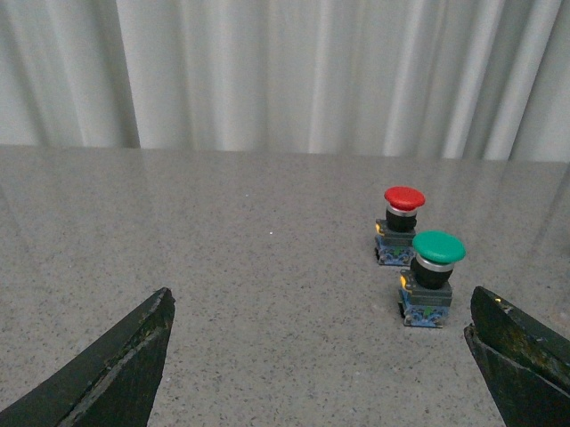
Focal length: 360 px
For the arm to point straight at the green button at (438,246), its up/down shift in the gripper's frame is 80 millimetres down.
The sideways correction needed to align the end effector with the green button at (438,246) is 106 millimetres to the right.
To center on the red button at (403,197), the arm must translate right.
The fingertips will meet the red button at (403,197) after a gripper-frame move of 103 millimetres to the right, 81 millimetres down and 223 millimetres forward.
